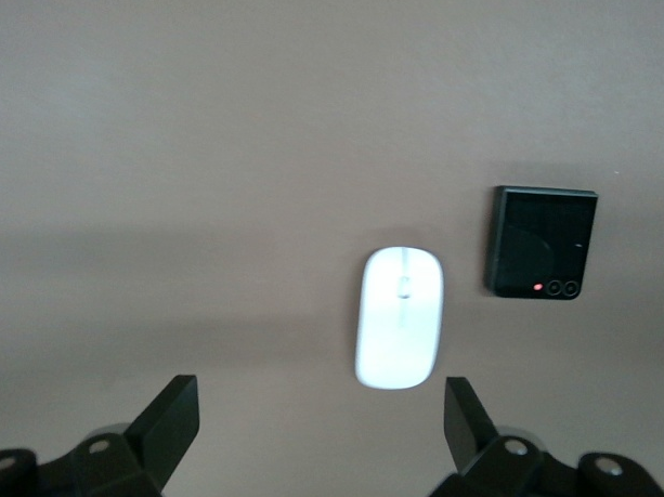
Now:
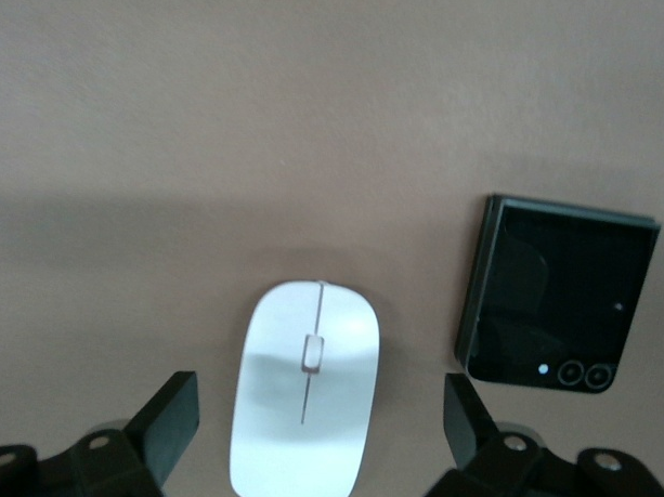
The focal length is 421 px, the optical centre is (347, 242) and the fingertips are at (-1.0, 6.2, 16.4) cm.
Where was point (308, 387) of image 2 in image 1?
[402, 307]
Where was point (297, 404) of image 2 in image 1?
[396, 318]
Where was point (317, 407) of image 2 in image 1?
[408, 320]
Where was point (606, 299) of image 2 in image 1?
[571, 242]
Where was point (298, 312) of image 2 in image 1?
[392, 264]
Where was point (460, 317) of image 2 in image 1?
[485, 261]
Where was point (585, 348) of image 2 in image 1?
[561, 271]
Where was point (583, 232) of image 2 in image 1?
[553, 203]
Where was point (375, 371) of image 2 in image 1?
[440, 297]
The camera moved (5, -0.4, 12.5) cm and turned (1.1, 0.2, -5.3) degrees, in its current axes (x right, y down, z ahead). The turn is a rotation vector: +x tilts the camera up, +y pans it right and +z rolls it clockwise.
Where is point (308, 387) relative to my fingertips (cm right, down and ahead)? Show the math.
Match in image 1: (402, 307)
Lens distortion: small
With the camera's turn undone = (402, 307) rotated by (-1.1, -0.2, 5.3) degrees = (394, 320)
Parallax in x = 394 − 308 = 86 px
Pixels from centre = 394 − 347 = 47 px
Depth = (focal length × move right − pixels from centre × move ahead) / parallax = (421 × 5 − 47 × 12.5) / 86 = (2105 − 587.5) / 86 = 1517.5 / 86 = 17.6 cm
Right of the camera = (x − centre x) × depth / focal length = (308 − 347) × 17.6 / 421 = -1.6 cm
Down from the camera = (y − centre y) × depth / focal length = (387 − 242) × 17.6 / 421 = 6.1 cm
Offset = (right, down, depth) − fingertips = (-1.6, 6.1, 17.6) − (-1.0, 6.2, 16.4) = (-0.6, -0.1, 1.2) cm
Between the fingers? maybe
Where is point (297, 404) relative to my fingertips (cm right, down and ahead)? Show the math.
Match in image 1: (396, 318)
Lens distortion: small
With the camera's turn undone = (396, 318) rotated by (-1.1, -0.2, 5.3) degrees = (387, 330)
Parallax in x = 387 − 297 = 90 px
Pixels from centre = 387 − 347 = 40 px
Depth = (focal length × move right − pixels from centre × move ahead) / parallax = (421 × 5 − 40 × 12.5) / 90 = (2105 − 500) / 90 = 1605 / 90 = 17.8 cm
Right of the camera = (x − centre x) × depth / focal length = (297 − 347) × 17.8 / 421 = -2.1 cm
Down from the camera = (y − centre y) × depth / focal length = (404 − 242) × 17.8 / 421 = 6.8 cm
Offset = (right, down, depth) − fingertips = (-2.1, 6.8, 17.8) − (-1.0, 6.2, 16.4) = (-1.1, 0.6, 1.4) cm
Between the fingers? maybe
